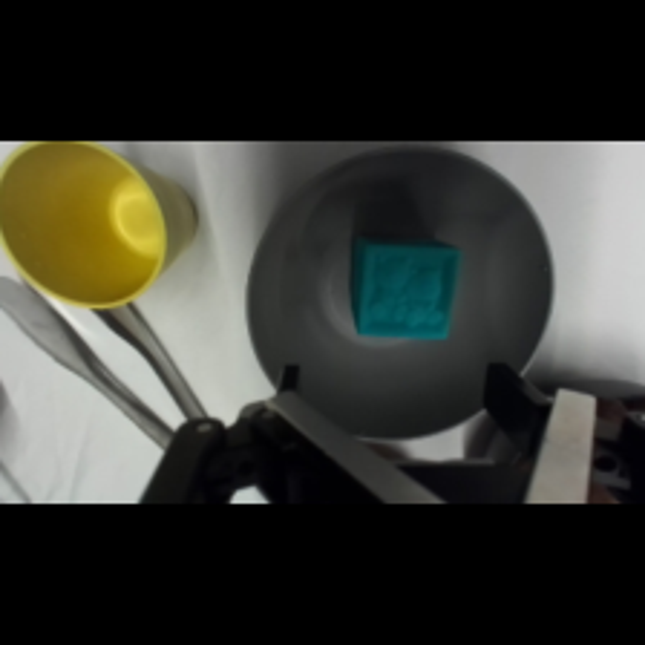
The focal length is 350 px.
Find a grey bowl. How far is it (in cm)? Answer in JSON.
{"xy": [298, 286], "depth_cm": 23.2}
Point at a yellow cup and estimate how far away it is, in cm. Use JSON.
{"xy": [84, 226], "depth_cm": 21.2}
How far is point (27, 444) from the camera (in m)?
0.294
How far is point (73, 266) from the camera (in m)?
0.195
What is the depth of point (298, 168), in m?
0.226
